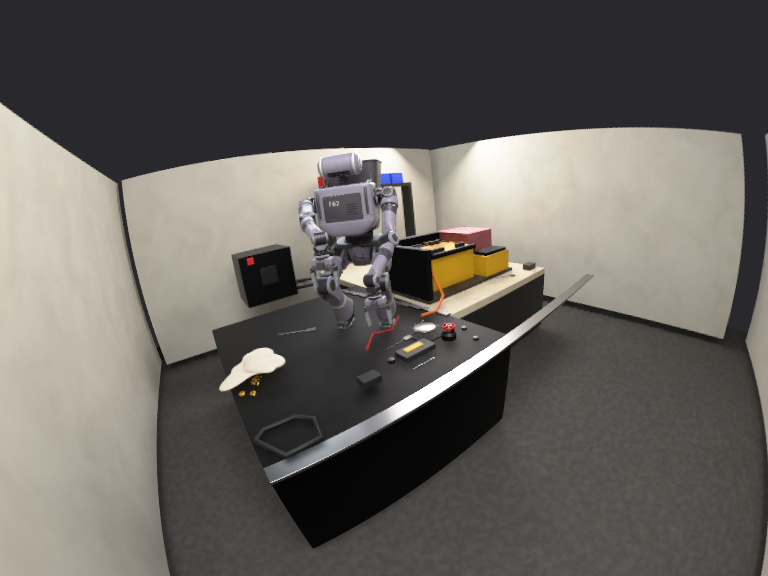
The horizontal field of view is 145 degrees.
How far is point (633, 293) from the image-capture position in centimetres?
268.5

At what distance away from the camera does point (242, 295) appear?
282.3cm

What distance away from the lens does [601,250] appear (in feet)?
9.595

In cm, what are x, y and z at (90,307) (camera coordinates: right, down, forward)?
(-181.7, 12.1, 124.9)

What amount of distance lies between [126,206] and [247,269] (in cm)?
165.9

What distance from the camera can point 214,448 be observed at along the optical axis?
5.891 ft

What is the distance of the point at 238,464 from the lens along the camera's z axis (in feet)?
5.463

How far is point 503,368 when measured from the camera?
1.675 meters

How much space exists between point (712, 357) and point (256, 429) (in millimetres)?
3935

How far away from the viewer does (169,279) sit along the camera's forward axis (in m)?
2.767

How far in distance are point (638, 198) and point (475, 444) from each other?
3.015 m

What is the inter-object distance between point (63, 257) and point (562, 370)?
3.654 m

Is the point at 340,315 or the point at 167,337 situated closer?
the point at 340,315

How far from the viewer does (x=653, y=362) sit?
2.009m

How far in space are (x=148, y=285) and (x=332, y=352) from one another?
2.482 meters

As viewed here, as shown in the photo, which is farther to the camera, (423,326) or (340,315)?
(340,315)

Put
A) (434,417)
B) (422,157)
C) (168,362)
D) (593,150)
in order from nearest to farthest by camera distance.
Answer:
(434,417) → (593,150) → (168,362) → (422,157)

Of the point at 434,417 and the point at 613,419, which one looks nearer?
the point at 434,417

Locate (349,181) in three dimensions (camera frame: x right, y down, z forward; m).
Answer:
(-0.212, -0.654, 1.777)

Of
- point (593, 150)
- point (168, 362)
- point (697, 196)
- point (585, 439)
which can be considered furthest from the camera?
point (168, 362)

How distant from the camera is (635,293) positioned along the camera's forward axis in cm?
266.3

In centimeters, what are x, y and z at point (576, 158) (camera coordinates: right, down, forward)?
(226.8, -152.6, 284.9)

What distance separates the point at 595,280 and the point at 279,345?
3.504m
